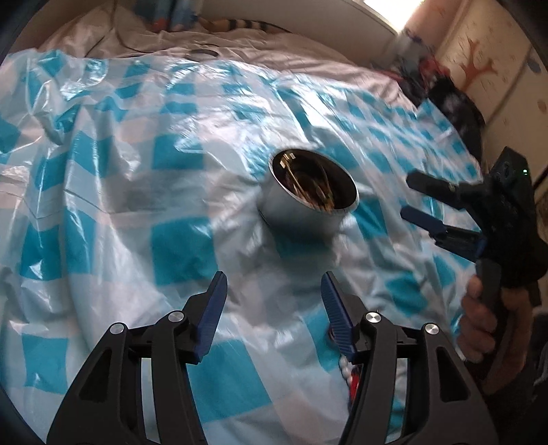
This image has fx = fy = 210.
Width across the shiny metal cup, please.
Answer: 89 mm
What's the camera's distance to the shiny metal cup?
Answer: 188 mm
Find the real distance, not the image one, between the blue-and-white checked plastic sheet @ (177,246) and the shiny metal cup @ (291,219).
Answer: 101 mm
